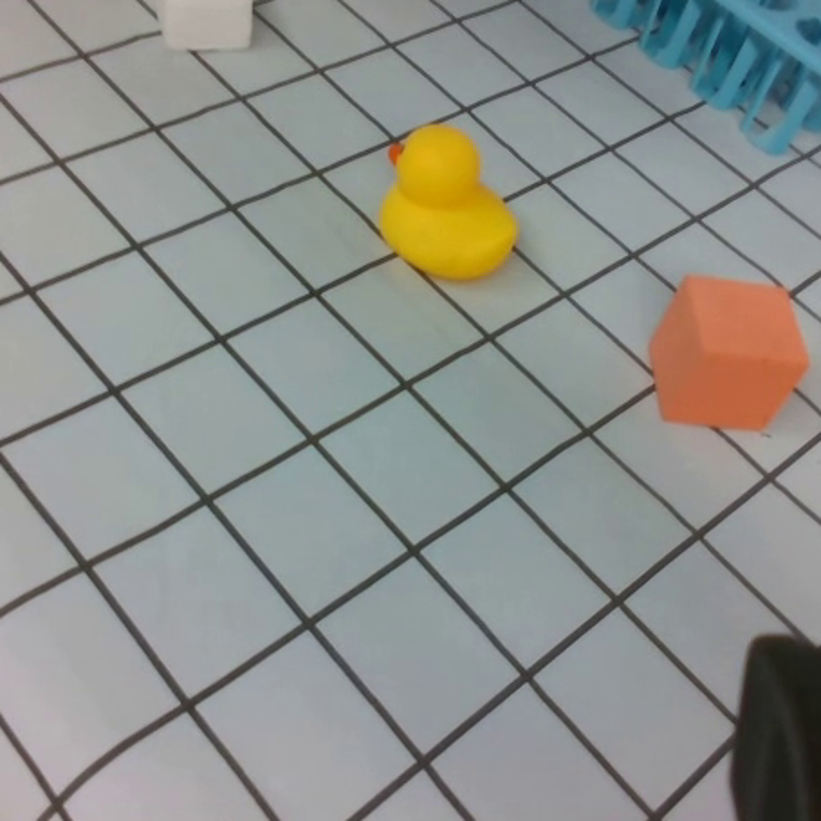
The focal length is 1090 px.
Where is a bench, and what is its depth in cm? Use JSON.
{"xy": [175, 419], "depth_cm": 34.1}
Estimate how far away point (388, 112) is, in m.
0.456
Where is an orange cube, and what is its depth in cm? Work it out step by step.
Pixel: (728, 349)
Opposite edges: (650, 345), (807, 364)
Size in the image = √((807 − 650)² + (364 − 345)²) = 158 px
Actual size ≈ 5.5 cm
Distance from the camera = focal length × actual size / size in the image = 1090 × 5.5 / 158 = 37.9 cm
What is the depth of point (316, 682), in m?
0.297
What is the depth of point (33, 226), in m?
0.379
